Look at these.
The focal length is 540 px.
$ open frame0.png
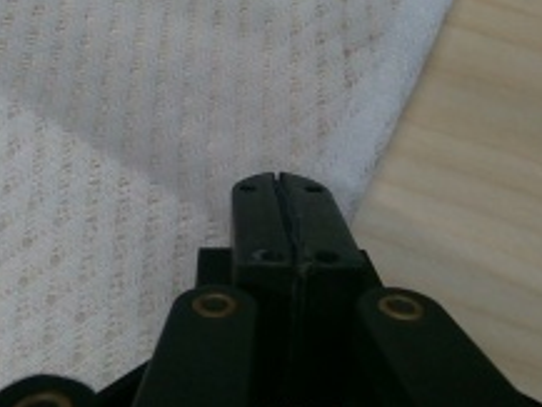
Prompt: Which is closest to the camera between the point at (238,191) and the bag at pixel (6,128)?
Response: The point at (238,191).

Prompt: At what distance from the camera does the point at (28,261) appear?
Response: 12.0 centimeters.

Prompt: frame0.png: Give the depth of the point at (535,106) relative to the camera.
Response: 13.9 centimeters.

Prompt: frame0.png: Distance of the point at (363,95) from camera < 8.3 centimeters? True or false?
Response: False.

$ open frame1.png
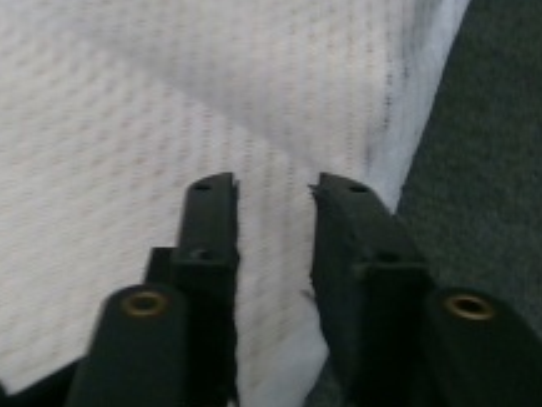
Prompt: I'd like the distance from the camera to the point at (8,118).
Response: 15.4 centimeters.

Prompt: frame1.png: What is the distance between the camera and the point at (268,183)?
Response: 15.3 centimeters.

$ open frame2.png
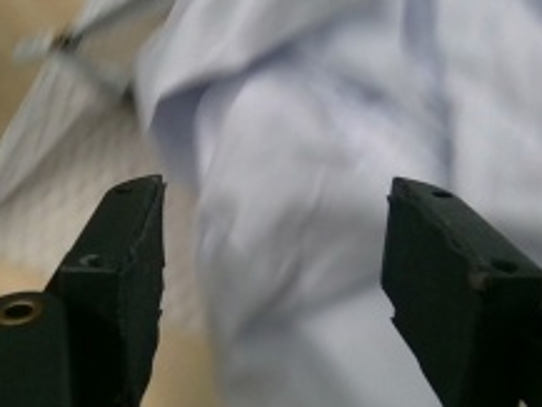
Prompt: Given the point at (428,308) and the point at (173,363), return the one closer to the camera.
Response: The point at (428,308).

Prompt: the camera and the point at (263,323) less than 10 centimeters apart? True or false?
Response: False.

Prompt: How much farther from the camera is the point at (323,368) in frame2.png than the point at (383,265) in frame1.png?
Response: 7.7 centimeters.

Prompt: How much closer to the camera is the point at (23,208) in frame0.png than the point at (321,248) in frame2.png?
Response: 4.1 centimeters.

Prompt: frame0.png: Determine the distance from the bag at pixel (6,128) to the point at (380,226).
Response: 9.4 centimeters.

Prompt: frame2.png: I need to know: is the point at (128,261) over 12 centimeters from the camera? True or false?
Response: False.

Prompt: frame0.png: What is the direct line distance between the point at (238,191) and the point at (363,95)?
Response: 5.8 centimeters.

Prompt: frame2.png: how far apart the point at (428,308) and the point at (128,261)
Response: 4.4 centimeters.

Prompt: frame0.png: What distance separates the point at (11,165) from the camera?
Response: 12.6 centimeters.

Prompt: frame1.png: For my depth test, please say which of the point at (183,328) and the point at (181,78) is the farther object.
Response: The point at (181,78).

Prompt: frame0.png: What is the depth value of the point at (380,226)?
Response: 12.7 centimeters.

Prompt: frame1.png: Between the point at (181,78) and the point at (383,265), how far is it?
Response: 10.7 centimeters.

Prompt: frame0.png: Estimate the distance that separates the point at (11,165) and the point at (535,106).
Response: 12.9 centimeters.

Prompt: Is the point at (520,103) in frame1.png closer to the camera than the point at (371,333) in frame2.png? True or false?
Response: False.

